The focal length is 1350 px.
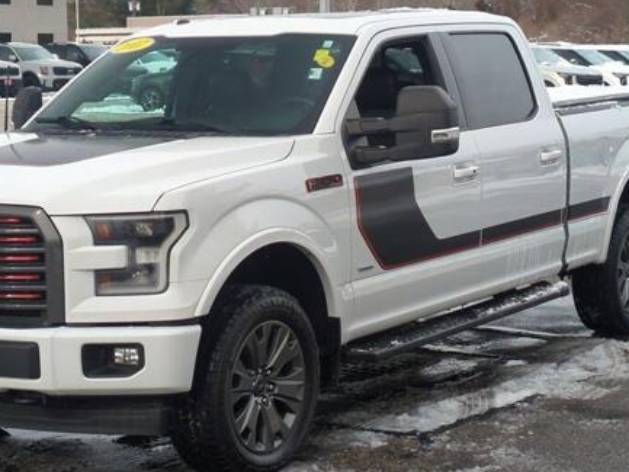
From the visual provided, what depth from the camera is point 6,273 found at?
16.8 feet

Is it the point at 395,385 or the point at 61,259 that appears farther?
the point at 395,385

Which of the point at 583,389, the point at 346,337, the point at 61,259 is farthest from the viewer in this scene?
the point at 583,389

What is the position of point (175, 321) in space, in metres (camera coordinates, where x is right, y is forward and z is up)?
(-0.53, 5.16, -0.33)

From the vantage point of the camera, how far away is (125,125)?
6.42m

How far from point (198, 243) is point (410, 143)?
1.46 m

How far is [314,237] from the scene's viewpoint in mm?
5824

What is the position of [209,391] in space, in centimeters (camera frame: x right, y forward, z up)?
(-41, 531, -61)

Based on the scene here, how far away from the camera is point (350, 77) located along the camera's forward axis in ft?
20.9

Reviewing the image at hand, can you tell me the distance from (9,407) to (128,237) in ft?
2.70

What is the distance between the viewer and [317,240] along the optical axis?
19.2ft

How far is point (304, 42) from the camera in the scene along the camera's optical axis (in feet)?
21.5

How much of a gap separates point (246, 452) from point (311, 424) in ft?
1.97

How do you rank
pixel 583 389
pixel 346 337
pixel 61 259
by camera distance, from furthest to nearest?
pixel 583 389
pixel 346 337
pixel 61 259

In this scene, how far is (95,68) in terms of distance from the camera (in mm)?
7157

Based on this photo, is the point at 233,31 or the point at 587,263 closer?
the point at 233,31

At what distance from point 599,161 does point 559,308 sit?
5.82 feet

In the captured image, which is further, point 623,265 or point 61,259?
point 623,265

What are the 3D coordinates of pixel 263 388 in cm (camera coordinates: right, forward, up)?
(-21, 563, -63)

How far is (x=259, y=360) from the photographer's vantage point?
5.62 meters

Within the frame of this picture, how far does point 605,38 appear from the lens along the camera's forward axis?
76.6 metres

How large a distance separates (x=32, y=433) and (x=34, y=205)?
1702 mm

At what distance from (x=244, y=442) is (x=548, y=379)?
2525 mm
